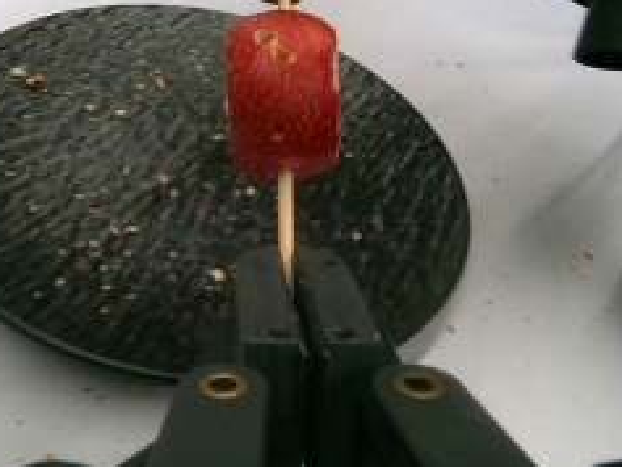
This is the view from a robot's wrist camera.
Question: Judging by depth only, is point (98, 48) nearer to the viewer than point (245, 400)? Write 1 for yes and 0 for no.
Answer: 0

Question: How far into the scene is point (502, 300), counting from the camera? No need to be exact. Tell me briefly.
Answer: Roughly 24 cm.

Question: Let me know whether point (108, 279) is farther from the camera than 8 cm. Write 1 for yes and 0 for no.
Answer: 1

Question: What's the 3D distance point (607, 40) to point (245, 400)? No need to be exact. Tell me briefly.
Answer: Close to 17 cm.

